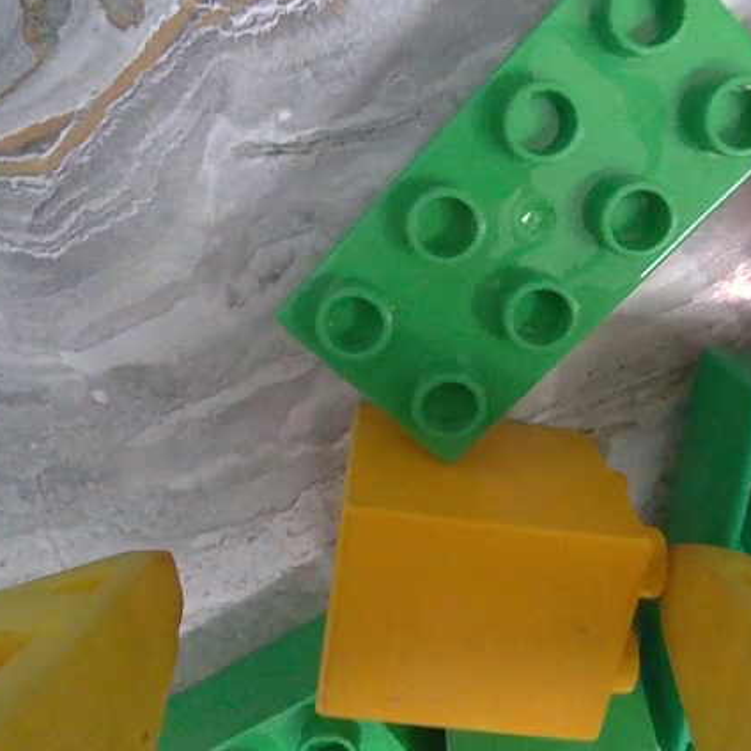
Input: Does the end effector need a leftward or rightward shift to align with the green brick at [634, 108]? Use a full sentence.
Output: With respect to the fingers, the green brick at [634, 108] is located on the right.
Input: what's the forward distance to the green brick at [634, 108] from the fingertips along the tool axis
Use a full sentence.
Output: Along the tool axis, the green brick at [634, 108] sits beyond the tool tip by 15 mm.
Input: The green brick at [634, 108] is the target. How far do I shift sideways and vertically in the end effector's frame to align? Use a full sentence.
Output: The in-plane displacement from the gripper axis to the green brick at [634, 108] amounts to 25 mm right and 60 mm up.
